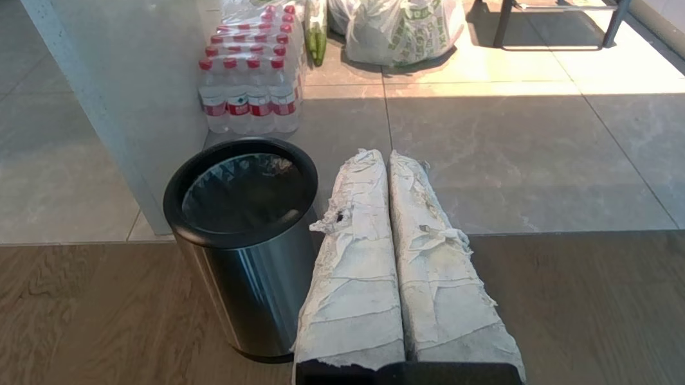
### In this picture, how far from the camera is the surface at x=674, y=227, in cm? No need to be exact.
91 cm

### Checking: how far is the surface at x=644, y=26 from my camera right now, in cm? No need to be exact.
156 cm

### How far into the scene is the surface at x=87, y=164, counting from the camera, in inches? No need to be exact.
44 in

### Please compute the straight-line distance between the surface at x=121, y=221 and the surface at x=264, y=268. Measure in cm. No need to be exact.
59 cm

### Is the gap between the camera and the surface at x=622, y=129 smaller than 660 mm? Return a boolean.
false

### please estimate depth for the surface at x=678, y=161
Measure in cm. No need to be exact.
106 cm

